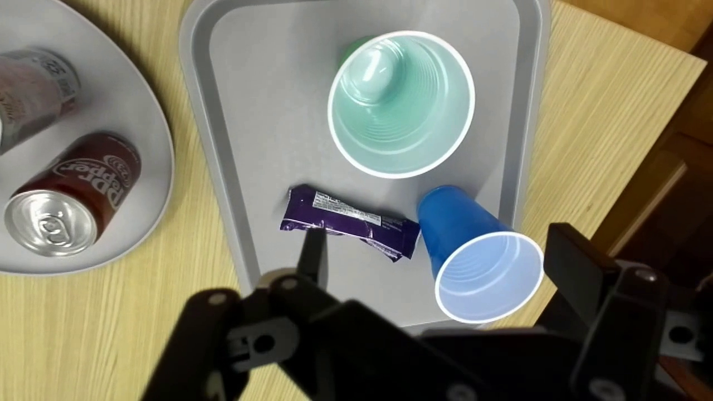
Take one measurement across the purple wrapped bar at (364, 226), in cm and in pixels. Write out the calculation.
Real size ~ 14.2 cm
Endpoints: (287, 205), (416, 241)
Size in pixels = sqrt((416 - 287)**2 + (241 - 205)**2) = 134 px
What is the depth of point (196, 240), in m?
0.413
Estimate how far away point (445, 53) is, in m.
0.242
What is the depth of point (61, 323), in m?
0.438
